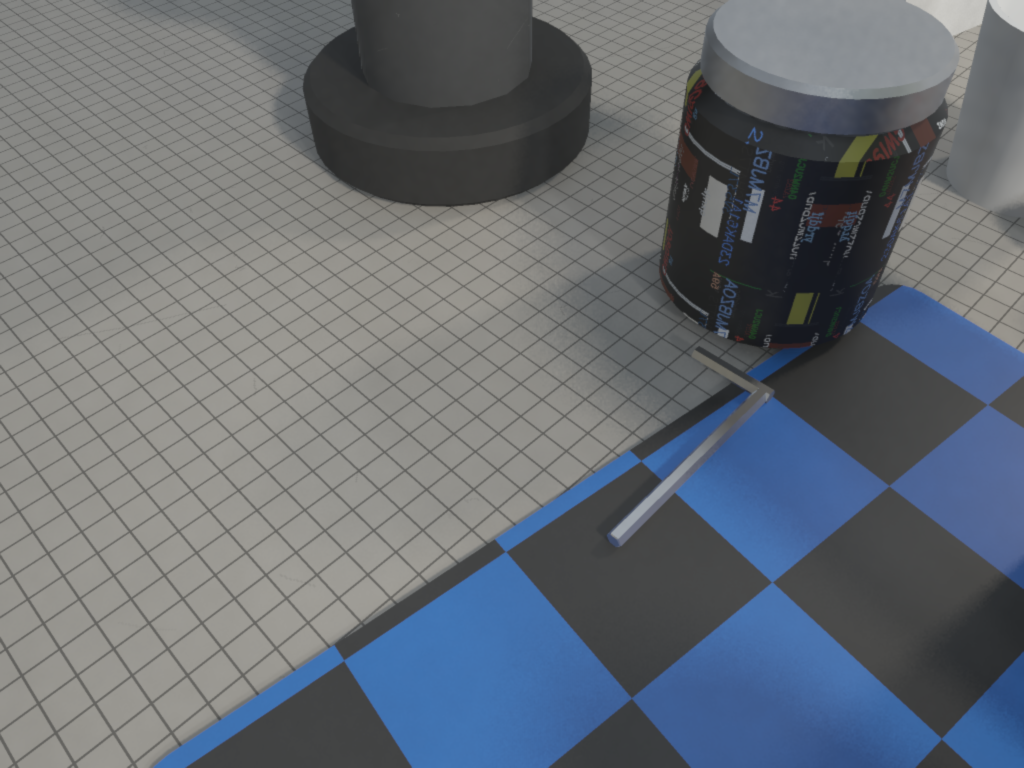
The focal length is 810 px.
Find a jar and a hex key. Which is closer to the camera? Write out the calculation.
Jar: pixel (800, 163), depth ≈ 24.0 cm
Hex key: pixel (701, 450), depth ≈ 26.6 cm
Compare the depths: 24.0 < 26.6
Closer: jar
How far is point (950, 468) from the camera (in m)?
0.266
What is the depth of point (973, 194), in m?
0.363
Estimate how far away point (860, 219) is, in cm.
25.4
